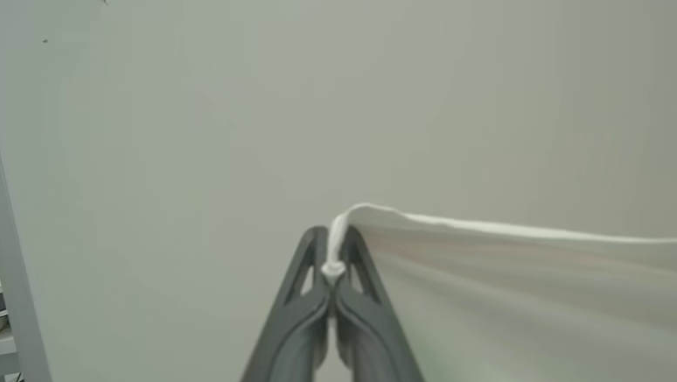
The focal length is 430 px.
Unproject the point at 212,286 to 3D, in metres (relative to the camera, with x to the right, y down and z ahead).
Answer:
(-0.094, 0.072, 0.313)

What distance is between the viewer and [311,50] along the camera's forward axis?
30.3 centimetres

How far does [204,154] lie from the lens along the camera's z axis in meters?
0.307

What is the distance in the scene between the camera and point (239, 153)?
12.11 inches

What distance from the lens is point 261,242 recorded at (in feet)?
1.021

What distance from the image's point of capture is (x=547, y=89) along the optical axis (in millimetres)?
305

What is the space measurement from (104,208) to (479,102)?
0.283 meters

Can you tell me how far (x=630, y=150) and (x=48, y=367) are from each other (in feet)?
1.532

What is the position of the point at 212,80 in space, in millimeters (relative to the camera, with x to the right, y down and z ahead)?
(-91, -79, 304)

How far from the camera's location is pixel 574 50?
0.994ft

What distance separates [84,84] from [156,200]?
0.326ft

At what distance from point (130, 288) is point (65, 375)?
9.3cm

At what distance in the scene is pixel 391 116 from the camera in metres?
0.306

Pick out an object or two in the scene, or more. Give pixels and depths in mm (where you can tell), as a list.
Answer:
- white sleeve (585, 328)
- pale wall (367, 39): 302 mm

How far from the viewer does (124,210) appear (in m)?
0.309
